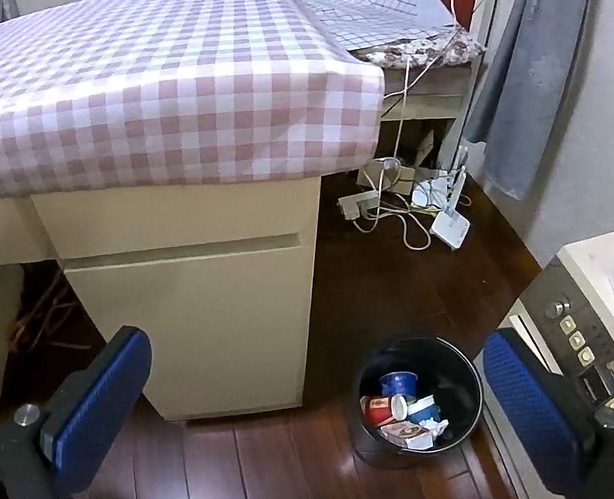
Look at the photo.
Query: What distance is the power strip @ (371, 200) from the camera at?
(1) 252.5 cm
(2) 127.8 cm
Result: (2) 127.8 cm
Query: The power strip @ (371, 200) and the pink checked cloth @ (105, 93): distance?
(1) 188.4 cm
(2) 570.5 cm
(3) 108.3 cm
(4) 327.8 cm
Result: (3) 108.3 cm
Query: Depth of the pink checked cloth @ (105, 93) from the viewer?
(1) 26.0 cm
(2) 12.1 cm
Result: (1) 26.0 cm
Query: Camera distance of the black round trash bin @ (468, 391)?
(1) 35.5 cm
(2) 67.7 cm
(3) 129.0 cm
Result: (2) 67.7 cm
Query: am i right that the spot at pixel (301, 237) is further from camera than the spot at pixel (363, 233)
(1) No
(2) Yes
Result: (1) No
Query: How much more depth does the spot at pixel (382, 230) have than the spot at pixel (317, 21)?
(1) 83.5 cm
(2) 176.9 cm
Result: (1) 83.5 cm
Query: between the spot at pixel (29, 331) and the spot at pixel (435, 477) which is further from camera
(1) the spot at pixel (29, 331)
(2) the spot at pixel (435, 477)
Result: (1) the spot at pixel (29, 331)
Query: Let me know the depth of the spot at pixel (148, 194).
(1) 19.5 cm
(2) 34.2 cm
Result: (2) 34.2 cm
